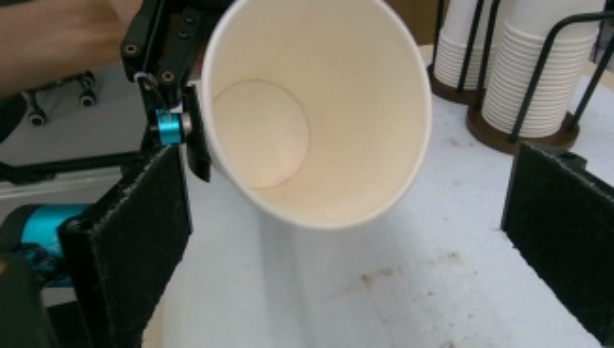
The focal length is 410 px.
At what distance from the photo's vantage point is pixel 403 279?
0.286m

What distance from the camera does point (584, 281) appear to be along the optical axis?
0.078m

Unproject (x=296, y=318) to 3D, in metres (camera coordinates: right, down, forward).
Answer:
(-0.007, 0.096, 0.268)

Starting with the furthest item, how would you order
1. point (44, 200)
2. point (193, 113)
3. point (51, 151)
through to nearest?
point (51, 151) > point (44, 200) > point (193, 113)

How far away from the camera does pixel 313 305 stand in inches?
10.81

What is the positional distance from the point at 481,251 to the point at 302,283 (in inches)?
5.33

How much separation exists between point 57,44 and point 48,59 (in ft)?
0.055

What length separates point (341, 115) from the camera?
190 mm

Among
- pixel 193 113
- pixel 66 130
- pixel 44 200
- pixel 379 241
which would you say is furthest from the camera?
pixel 66 130

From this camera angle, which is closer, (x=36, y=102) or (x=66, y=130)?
(x=66, y=130)

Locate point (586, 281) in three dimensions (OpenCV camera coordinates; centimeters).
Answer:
(5.4, 2.1, 7.7)

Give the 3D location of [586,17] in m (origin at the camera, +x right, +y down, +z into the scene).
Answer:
(0.215, -0.120, 0.312)

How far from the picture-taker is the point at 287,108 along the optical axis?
0.206 metres

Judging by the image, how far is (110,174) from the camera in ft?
4.677

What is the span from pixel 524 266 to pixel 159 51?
0.900 feet

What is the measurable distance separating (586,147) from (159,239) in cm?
43.3

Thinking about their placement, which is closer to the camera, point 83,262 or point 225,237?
point 83,262

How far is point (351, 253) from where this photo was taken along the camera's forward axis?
0.308 metres

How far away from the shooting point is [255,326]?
0.870 feet

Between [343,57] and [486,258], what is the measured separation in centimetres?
20.3

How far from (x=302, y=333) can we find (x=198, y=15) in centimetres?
19.6

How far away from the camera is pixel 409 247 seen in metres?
0.309

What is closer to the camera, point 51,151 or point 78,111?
point 51,151
